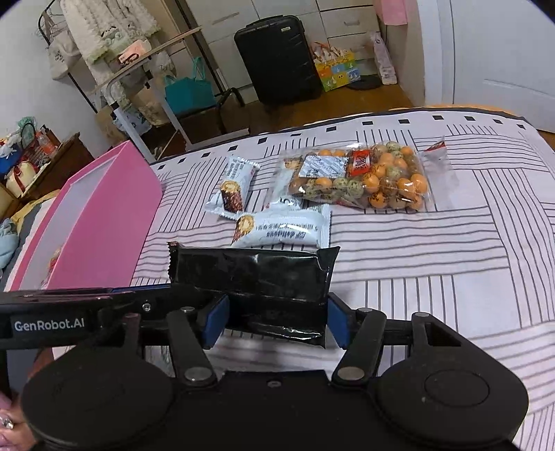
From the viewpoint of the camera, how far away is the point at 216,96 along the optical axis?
1.45m

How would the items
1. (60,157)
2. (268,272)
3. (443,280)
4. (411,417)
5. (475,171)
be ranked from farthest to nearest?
(60,157) → (475,171) → (443,280) → (268,272) → (411,417)

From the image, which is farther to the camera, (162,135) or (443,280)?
(162,135)

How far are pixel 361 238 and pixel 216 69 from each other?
1584mm

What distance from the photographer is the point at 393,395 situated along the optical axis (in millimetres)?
43

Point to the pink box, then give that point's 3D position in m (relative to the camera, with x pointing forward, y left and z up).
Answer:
(101, 222), at (0.268, 0.212, 0.022)

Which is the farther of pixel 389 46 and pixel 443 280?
pixel 389 46

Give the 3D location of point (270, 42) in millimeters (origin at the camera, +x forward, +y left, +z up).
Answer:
(1054, 15, 1027)

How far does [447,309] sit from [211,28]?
66.45 inches

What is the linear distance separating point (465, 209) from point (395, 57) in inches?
55.62

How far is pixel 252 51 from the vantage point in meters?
1.10

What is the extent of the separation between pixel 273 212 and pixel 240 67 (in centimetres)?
152.7

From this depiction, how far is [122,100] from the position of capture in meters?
1.10

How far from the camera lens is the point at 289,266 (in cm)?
14.4

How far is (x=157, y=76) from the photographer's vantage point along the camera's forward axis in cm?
123.3

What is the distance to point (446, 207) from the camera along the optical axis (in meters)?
0.21

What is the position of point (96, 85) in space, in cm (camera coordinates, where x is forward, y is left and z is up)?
(130.2, 129.2, 113.1)

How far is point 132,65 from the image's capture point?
0.63 m
